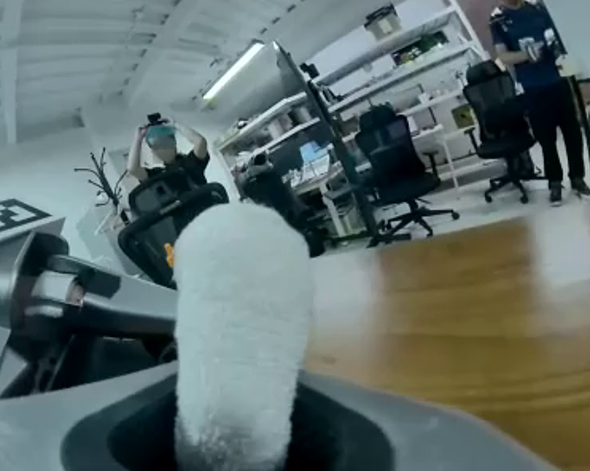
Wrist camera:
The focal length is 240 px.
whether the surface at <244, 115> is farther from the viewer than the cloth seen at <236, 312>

Yep.

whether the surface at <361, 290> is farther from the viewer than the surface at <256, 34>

Nope.

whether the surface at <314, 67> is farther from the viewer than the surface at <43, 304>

Yep.

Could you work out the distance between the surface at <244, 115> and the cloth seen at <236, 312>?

About 4.75 m.

